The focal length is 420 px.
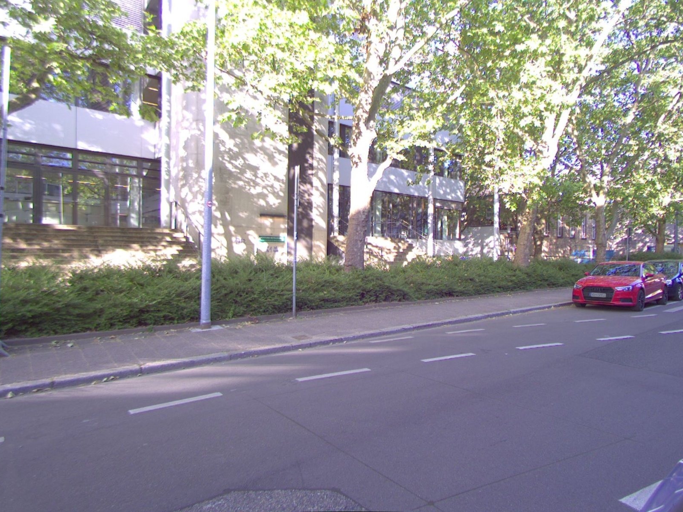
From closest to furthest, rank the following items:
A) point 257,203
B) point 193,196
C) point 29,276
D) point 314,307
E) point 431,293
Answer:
point 29,276
point 314,307
point 431,293
point 193,196
point 257,203

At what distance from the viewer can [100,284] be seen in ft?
25.9

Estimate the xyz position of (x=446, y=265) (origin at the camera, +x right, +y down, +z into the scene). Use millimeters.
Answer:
(3752, 333, 15099)

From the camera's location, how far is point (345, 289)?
10.6 metres

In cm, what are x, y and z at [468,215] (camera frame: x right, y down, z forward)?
(1500, -459, 4962)

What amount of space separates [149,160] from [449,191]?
22.0m

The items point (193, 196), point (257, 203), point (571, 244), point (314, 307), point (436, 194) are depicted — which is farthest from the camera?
point (571, 244)

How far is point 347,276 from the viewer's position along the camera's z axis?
10.9 metres

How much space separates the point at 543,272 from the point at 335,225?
9842 mm

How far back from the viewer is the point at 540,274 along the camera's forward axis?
16.4 m

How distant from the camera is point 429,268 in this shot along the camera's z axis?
1407cm

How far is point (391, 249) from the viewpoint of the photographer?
70.7ft

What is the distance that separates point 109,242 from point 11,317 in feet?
27.1

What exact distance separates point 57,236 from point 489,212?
3431 centimetres

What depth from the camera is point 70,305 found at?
7251 millimetres

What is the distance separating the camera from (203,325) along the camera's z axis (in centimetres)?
805

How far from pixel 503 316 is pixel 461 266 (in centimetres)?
463

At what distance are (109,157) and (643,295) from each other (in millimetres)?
24110

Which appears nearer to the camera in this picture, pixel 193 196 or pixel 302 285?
pixel 302 285

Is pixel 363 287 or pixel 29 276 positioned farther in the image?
pixel 363 287

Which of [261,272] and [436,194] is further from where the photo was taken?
[436,194]

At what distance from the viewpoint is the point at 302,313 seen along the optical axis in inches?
378

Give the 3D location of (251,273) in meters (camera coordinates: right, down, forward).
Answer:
(-2.09, 0.40, 9.93)
